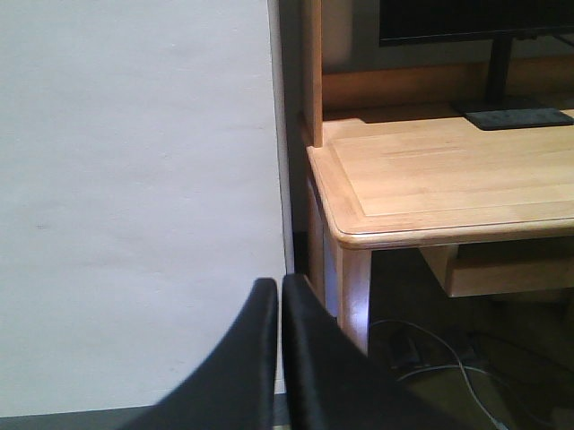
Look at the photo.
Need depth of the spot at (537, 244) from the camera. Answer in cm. about 57.5 centimetres
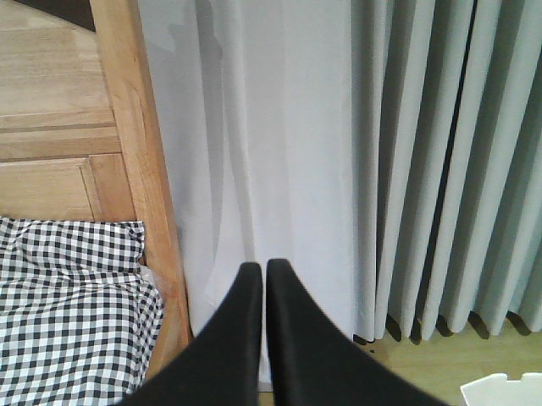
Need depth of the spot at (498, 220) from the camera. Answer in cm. about 117.0 centimetres
